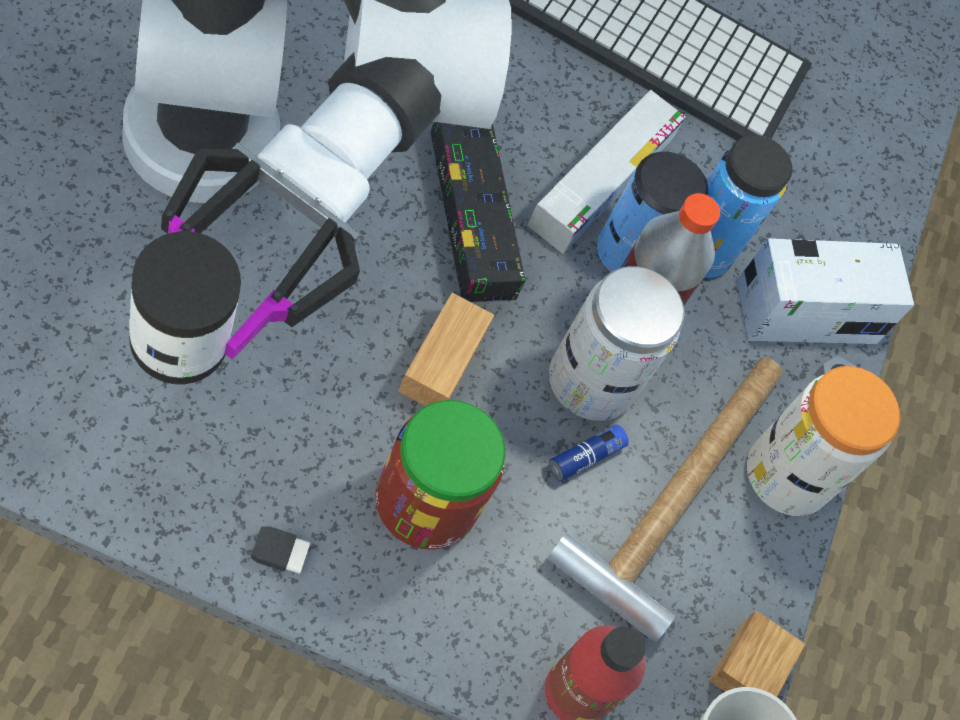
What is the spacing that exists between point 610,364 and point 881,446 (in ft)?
0.730

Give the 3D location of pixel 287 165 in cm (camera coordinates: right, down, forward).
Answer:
(-13.7, -13.9, 109.7)

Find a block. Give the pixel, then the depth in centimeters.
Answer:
(446, 351), 129.3 centimeters

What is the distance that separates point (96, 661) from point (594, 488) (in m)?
0.941

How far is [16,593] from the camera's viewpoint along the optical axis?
1997 mm

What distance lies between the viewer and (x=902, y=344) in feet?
8.187

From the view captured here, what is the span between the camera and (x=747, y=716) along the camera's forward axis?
1.188 meters

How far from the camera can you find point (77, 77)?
1373 mm

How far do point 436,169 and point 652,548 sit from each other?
0.405m

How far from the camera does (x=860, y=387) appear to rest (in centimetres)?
123.4

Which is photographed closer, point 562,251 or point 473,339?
point 473,339

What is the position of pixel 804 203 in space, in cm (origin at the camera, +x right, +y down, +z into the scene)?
(31.4, -15.2, 149.3)

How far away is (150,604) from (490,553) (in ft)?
2.978

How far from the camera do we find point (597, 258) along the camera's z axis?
4.624ft

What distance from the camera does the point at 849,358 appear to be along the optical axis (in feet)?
4.664

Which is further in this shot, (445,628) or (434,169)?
(434,169)

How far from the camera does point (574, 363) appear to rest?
127.5cm
